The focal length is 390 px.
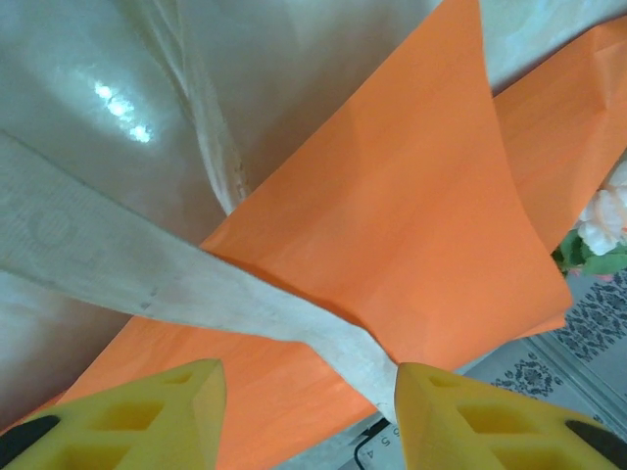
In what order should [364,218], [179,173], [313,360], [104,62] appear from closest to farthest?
[104,62] → [179,173] → [364,218] → [313,360]

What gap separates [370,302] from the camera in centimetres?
16.9

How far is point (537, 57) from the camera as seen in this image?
0.168 meters

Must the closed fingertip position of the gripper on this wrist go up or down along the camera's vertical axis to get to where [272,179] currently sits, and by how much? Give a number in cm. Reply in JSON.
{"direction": "up", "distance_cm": 5.1}

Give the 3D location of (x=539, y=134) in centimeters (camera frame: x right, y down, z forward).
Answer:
(10.6, -4.7, 17.4)

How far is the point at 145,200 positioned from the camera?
11.3 cm

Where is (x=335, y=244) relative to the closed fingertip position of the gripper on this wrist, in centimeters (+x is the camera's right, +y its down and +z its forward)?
(0.9, -3.2, 4.5)

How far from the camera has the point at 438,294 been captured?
0.189 metres

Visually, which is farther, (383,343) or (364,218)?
(383,343)

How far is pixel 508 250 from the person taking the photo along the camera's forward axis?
0.624 feet

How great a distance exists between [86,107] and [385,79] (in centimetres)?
7.8

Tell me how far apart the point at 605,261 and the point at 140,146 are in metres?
0.258

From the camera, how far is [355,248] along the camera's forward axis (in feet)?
0.477

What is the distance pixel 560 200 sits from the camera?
0.636 feet

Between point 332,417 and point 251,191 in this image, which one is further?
point 332,417

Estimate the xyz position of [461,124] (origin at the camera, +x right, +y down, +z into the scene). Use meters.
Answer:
(0.053, -0.039, 0.132)

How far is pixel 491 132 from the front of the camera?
14.0 cm

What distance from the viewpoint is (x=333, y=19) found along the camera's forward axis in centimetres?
10.6

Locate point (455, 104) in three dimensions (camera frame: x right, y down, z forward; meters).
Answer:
(0.048, -0.044, 0.125)

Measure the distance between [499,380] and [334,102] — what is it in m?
0.763

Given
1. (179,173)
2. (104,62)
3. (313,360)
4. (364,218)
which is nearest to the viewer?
(104,62)

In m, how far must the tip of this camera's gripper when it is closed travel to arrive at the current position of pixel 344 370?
0.101

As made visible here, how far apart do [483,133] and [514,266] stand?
9.1 cm

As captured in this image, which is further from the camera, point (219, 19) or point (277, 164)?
point (277, 164)

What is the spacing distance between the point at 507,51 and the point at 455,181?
59 millimetres

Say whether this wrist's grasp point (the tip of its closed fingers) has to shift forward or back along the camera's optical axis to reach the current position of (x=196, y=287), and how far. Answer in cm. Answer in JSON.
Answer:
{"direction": "forward", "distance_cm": 2.6}

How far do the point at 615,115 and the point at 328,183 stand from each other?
156 millimetres
